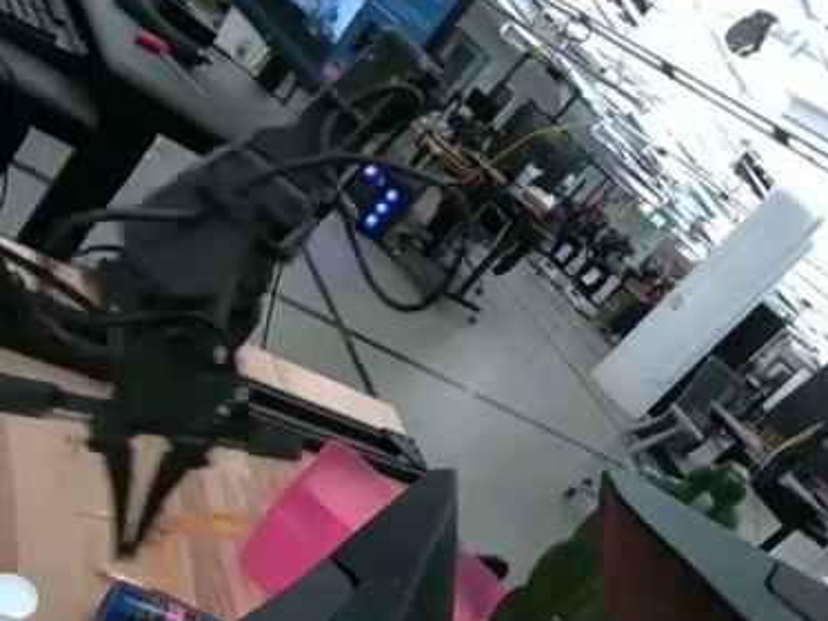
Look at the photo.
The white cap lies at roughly 34.4cm from the camera.
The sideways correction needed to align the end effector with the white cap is 23.2cm left.
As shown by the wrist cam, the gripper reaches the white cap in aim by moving down.
